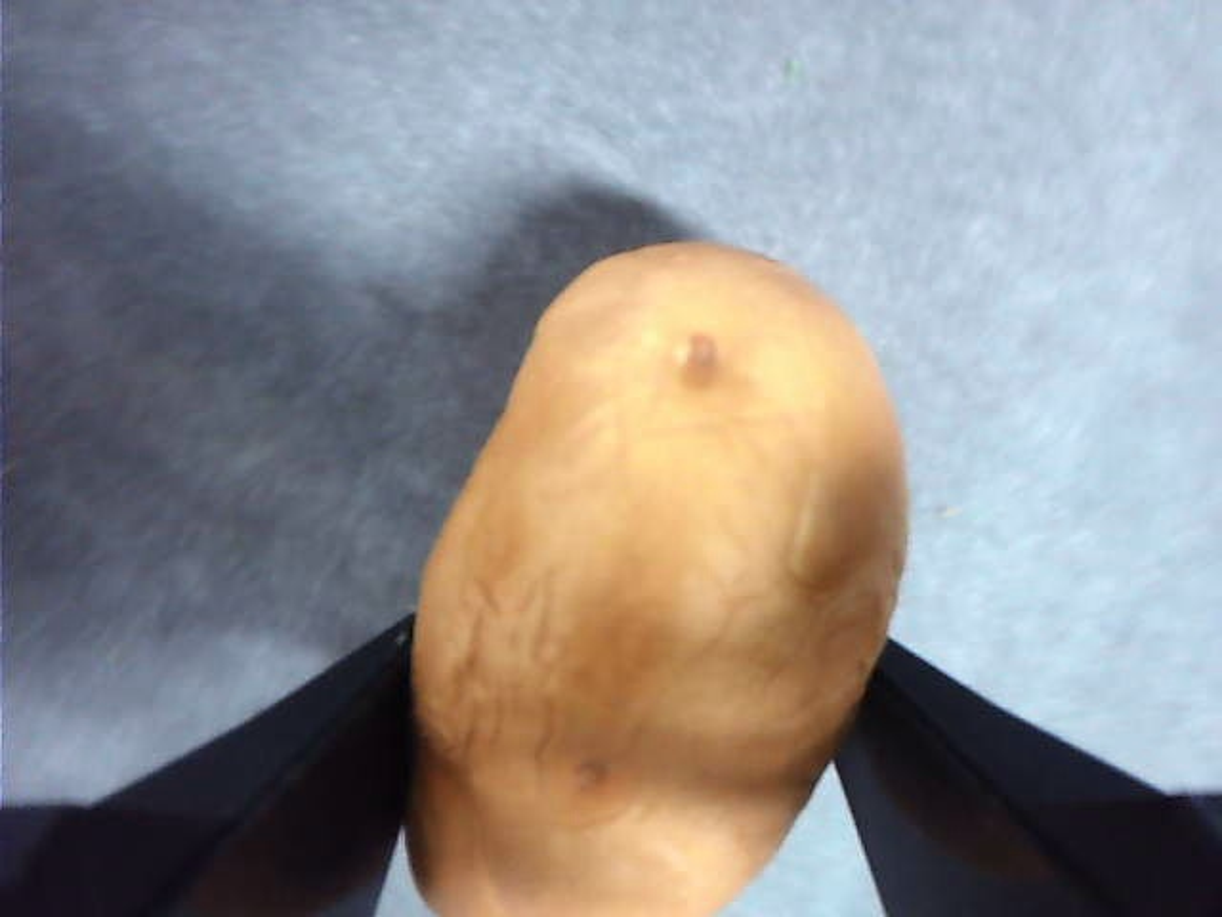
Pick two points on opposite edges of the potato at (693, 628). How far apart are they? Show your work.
Real size ≈ 5.0 cm
Edges: (450, 515), (855, 704)
Size in pixels = √((855 - 450)² + (704 - 515)²) = 447 px
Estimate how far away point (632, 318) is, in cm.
9.2
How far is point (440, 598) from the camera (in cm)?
9.6
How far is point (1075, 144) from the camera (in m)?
0.151
